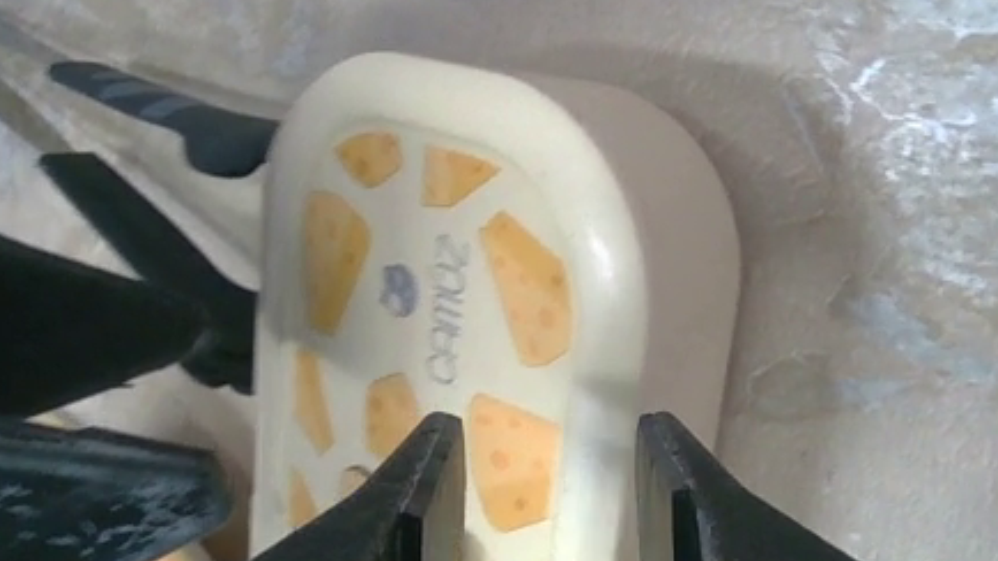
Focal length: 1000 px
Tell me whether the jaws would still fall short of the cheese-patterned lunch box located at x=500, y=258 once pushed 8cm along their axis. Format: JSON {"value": false}
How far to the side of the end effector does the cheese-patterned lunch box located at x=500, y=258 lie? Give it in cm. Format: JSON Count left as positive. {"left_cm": 0.9}
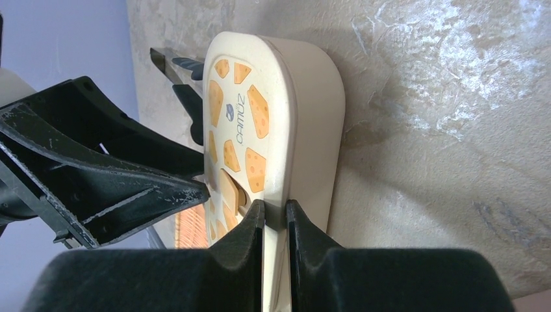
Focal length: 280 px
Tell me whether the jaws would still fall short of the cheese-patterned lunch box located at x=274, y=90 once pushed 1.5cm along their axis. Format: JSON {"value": true}
